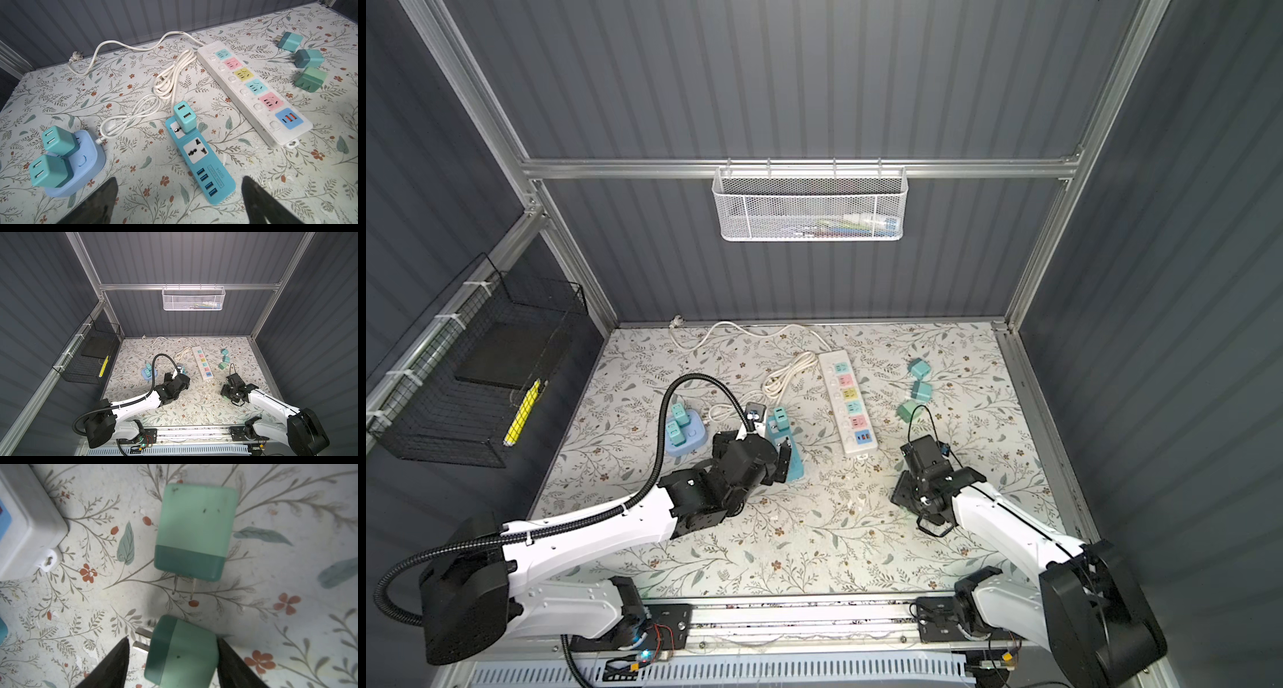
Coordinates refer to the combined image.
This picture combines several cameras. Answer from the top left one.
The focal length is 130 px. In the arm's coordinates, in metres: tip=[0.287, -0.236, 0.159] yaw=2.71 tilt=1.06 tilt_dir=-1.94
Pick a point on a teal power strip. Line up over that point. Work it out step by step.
Teal power strip: pixel (203, 161)
Going straight down, the gripper lands at: (187, 194)
Offset right in the image ≈ 0.031 m
Offset up in the image ≈ 0.043 m
Image right, in the arm's axes = (cos(yaw), sin(yaw)) = (cos(2.71), sin(2.71)) = (-0.908, 0.418)
Image up, in the arm's axes = (-sin(yaw), cos(yaw)) = (-0.418, -0.908)
Move = offset right × image right + offset up × image up = 0.031 × (-0.908, 0.418) + 0.043 × (-0.418, -0.908) = (-0.046, -0.026) m
Target = tip + move = (0.287, -0.236) + (-0.046, -0.026) = (0.241, -0.262) m
Length of the move = √((-0.046)² + (-0.026)²) = 0.053 m
Lined up to begin with (within 0.02 m)? 0.053 ≥ 0.02, so no
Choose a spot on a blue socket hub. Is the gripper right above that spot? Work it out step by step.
Blue socket hub: pixel (81, 164)
Going straight down, the gripper lands at: (187, 194)
Offset right in the image ≈ -0.193 m
Offset up in the image ≈ 0.044 m
Image right, in the arm's axes = (cos(yaw), sin(yaw)) = (cos(2.71), sin(2.71)) = (-0.908, 0.418)
Image up, in the arm's axes = (-sin(yaw), cos(yaw)) = (-0.418, -0.908)
Move = offset right × image right + offset up × image up = -0.193 × (-0.908, 0.418) + 0.044 × (-0.418, -0.908) = (0.157, -0.121) m
Target = tip + move = (0.287, -0.236) + (0.157, -0.121) = (0.444, -0.357) m
Length of the move = √(0.157² + (-0.121)²) = 0.198 m
Lined up (within 0.02 m)? 0.198 ≥ 0.02, so no
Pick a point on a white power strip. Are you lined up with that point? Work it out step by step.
White power strip: pixel (251, 91)
Going straight down, the gripper lands at: (187, 194)
Offset right in the image ≈ 0.151 m
Offset up in the image ≈ 0.175 m
Image right, in the arm's axes = (cos(yaw), sin(yaw)) = (cos(2.71), sin(2.71)) = (-0.908, 0.418)
Image up, in the arm's axes = (-sin(yaw), cos(yaw)) = (-0.418, -0.908)
Move = offset right × image right + offset up × image up = 0.151 × (-0.908, 0.418) + 0.175 × (-0.418, -0.908) = (-0.210, -0.096) m
Target = tip + move = (0.287, -0.236) + (-0.210, -0.096) = (0.077, -0.332) m
Length of the move = √((-0.210)² + (-0.096)²) = 0.231 m
Lined up (within 0.02 m)? 0.231 ≥ 0.02, so no
